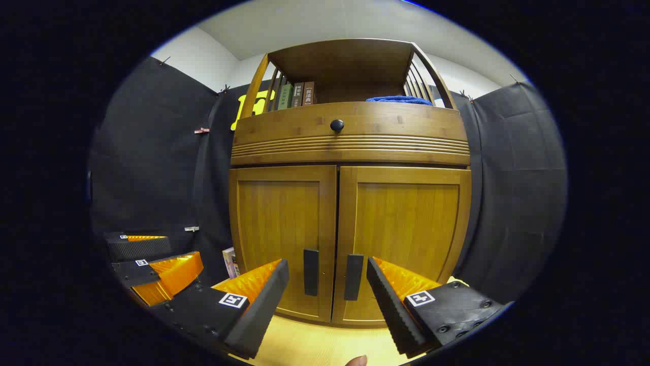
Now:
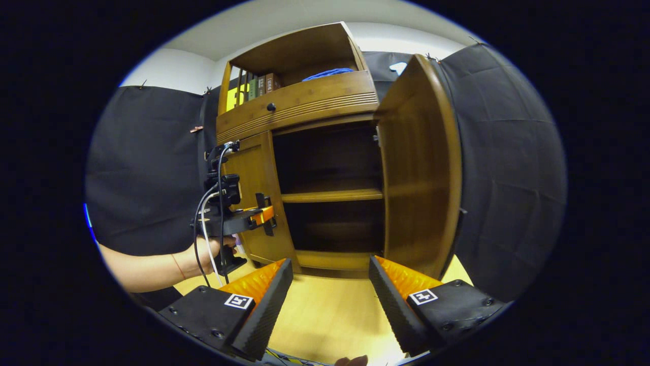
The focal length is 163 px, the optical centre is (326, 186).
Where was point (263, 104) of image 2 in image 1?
[319, 119]
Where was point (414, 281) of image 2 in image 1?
on the gripper
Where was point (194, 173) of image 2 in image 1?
[188, 182]
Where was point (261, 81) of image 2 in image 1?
[298, 88]
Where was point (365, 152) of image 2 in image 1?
hidden
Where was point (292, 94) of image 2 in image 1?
[369, 116]
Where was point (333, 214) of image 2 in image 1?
hidden
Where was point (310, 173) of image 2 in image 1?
hidden
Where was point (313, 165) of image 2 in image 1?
hidden
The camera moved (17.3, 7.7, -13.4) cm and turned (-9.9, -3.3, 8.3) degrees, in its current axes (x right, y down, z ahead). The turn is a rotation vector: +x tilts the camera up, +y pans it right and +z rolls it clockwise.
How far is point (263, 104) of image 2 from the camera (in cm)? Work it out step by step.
Same point in image 1: (319, 119)
Lens distortion: too large to triangulate
Estimated depth ≈ 42.1 cm
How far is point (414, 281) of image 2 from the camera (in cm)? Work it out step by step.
Same point in image 1: it moves with the camera, so can't triangulate
Estimated depth ≈ 8.5 cm
